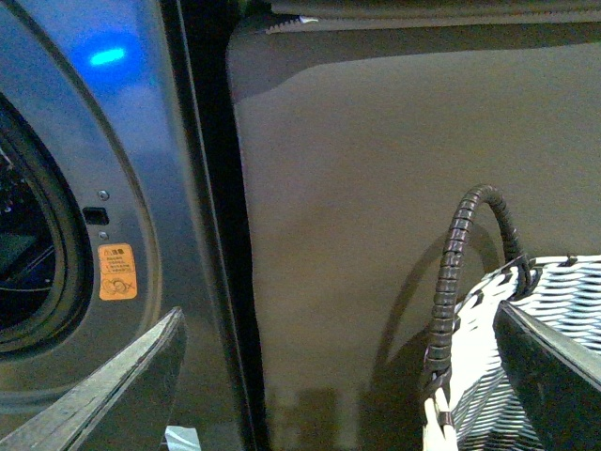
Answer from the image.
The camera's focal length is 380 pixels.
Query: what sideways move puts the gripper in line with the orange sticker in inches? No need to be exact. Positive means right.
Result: -7
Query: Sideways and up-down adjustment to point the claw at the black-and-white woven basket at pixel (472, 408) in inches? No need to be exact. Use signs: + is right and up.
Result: 7, -12
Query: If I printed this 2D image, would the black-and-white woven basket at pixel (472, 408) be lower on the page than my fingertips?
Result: yes
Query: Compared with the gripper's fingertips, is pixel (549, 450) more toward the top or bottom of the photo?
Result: bottom
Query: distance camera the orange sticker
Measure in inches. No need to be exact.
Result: 13
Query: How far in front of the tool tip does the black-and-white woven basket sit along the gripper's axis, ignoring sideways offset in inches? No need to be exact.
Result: 7
